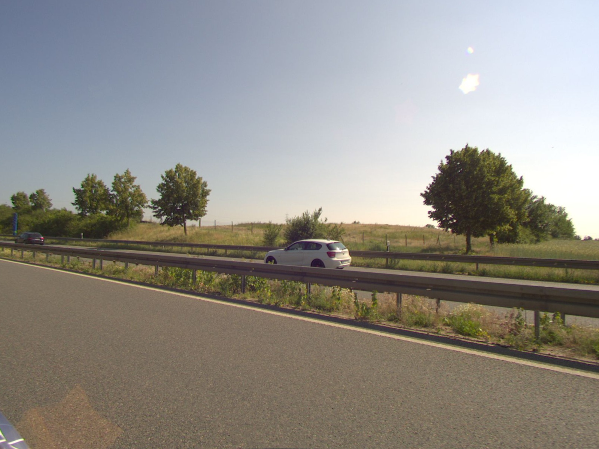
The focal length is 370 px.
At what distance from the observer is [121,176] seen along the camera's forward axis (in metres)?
47.9

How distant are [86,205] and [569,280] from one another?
59.5 m

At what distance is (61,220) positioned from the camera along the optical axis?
57787mm

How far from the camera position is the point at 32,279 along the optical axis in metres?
11.1

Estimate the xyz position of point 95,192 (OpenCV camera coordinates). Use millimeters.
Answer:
(-31988, -4874, 57009)

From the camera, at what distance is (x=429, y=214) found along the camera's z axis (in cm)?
2798

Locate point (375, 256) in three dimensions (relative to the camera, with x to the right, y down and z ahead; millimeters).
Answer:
(2893, 1192, 14442)

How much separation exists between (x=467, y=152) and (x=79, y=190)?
56.6 m

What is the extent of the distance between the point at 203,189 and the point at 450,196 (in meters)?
23.3

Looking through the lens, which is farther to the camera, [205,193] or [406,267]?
[205,193]

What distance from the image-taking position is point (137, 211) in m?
47.9

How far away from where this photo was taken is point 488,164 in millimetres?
25393

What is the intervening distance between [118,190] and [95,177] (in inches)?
643

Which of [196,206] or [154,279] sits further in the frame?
[196,206]

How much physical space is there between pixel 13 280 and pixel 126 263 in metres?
3.21

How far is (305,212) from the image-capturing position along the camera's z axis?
27.9m

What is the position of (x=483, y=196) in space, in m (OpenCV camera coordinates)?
(12.30, -1.80, 25.70)

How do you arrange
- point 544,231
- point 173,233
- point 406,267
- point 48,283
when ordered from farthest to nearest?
point 544,231 → point 173,233 → point 406,267 → point 48,283

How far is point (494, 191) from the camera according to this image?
87.0 feet

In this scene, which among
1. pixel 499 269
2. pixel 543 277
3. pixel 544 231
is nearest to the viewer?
pixel 543 277

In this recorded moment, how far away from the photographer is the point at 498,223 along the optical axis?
25.2 meters

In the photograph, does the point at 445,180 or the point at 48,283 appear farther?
the point at 445,180

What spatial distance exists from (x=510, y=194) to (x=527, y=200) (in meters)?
8.60
